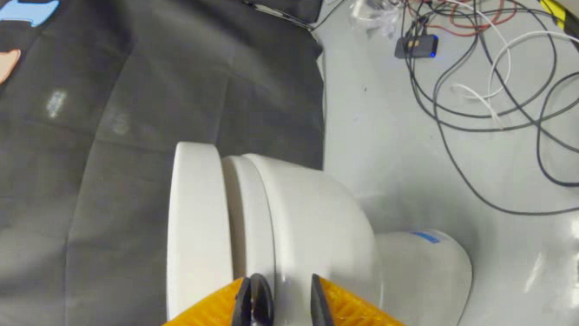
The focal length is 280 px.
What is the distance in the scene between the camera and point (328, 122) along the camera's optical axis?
2.605 feet

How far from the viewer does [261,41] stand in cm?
88.8

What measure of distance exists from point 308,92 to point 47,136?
78.8 cm

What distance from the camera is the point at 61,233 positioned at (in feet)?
1.64

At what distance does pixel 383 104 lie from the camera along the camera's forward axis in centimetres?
58.1

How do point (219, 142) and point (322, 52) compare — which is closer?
point (219, 142)

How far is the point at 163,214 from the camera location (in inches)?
25.08

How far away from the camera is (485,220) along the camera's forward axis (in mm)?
313

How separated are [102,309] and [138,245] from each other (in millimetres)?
224

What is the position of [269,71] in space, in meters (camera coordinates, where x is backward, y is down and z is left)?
(-0.849, -0.328, 0.061)

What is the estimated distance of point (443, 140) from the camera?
1.361 ft

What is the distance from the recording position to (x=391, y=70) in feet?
1.84

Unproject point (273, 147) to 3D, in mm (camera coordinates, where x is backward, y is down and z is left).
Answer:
(-797, -51, 46)

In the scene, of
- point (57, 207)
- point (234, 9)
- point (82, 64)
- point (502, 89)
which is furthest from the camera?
point (234, 9)

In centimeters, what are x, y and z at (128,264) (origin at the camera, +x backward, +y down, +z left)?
(-55.9, 27.5, 38.5)

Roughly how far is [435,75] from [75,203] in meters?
0.84

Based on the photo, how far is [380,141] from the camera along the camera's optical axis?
573 millimetres

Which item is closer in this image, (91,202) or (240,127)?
(91,202)

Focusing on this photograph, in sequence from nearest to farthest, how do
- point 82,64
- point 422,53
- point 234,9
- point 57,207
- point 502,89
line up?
point 502,89 < point 422,53 < point 57,207 < point 82,64 < point 234,9

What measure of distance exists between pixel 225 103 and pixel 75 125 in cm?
42.7

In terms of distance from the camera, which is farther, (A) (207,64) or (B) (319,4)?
(B) (319,4)

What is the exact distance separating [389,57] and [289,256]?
0.58 m

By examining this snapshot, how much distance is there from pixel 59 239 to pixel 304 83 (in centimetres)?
87.8
